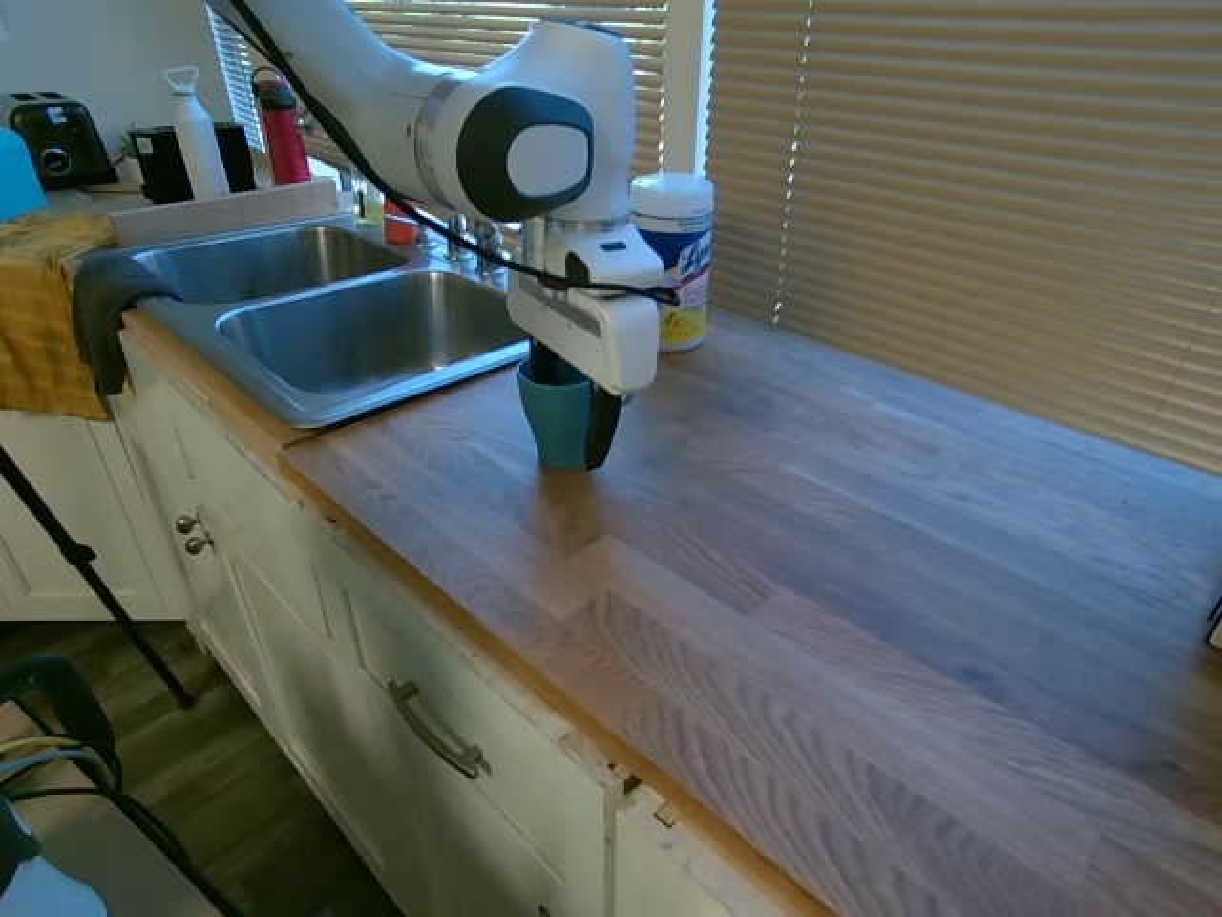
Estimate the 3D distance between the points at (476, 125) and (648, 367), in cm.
21.2
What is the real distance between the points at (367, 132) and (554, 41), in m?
0.144
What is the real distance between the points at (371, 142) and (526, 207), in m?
0.128
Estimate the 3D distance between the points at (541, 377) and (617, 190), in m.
0.202
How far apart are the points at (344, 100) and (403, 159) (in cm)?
5.8
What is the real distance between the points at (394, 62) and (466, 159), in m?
0.123
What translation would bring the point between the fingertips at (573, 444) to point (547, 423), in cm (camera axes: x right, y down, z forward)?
-2.7, -2.1, 2.3
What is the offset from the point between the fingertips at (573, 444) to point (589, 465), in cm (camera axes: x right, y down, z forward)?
1.6, 1.9, -4.1
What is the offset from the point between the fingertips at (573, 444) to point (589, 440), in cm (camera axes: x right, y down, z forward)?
1.6, -0.2, -5.3
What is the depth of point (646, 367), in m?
0.584
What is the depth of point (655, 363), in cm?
58.8
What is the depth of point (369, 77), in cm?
51.8
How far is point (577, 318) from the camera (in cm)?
61.4
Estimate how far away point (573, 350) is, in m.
0.627
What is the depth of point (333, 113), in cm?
52.2
